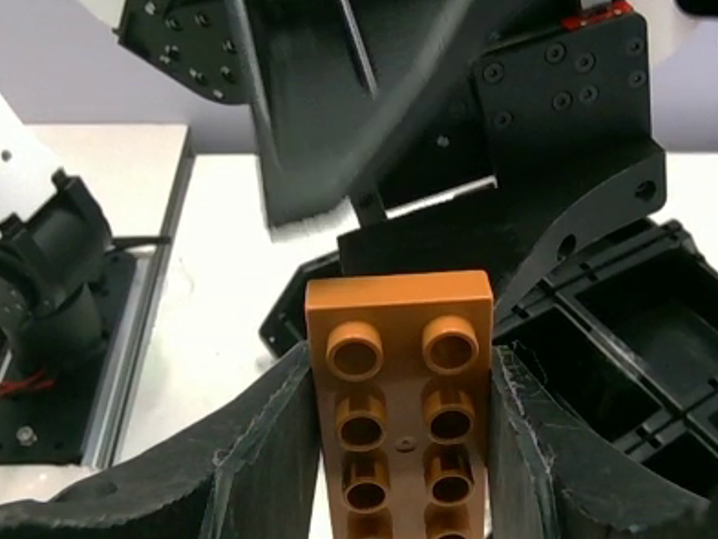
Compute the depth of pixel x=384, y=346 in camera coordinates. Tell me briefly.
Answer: The camera sees pixel x=384, y=346 at a depth of 12.8 centimetres.
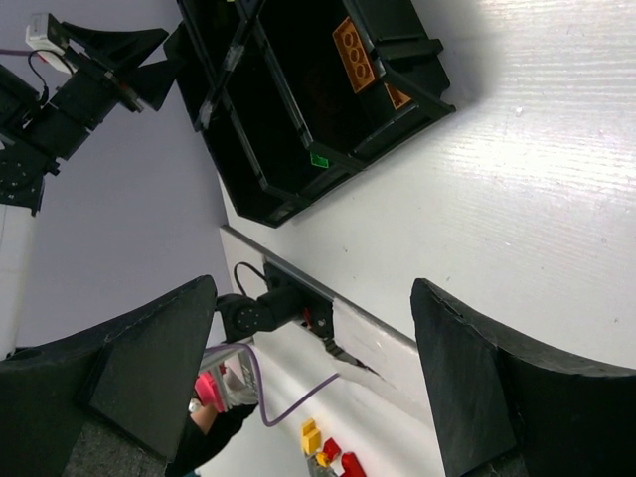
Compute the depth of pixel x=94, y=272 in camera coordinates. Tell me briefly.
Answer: The camera sees pixel x=94, y=272 at a depth of 74.0 centimetres.
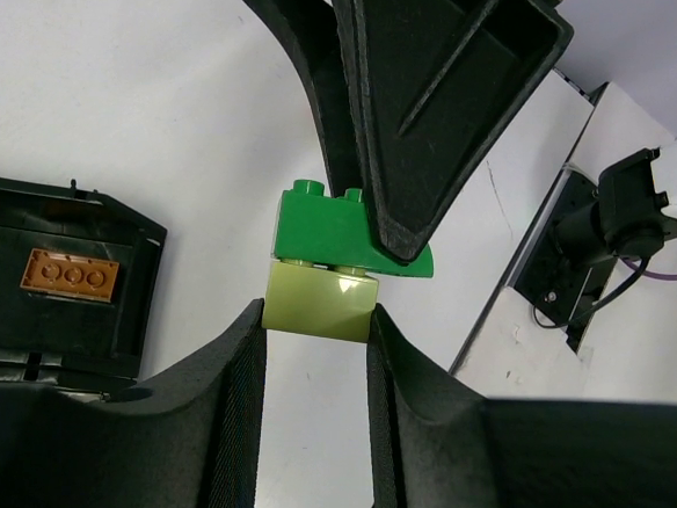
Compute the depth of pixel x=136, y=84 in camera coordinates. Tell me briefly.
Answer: The camera sees pixel x=136, y=84 at a depth of 43.0 centimetres.
